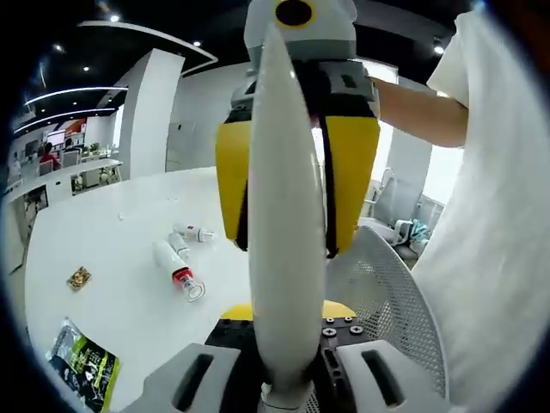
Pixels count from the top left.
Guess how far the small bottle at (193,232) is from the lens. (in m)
The camera is 0.415 meters from the small bottle at (193,232).
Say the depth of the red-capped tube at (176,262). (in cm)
27.8 centimeters or so.
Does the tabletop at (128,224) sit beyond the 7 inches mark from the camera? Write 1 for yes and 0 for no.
1
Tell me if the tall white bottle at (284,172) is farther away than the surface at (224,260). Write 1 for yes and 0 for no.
0
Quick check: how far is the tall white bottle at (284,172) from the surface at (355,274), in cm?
I get 23.5 centimeters.
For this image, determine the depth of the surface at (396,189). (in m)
That's 1.575 meters.
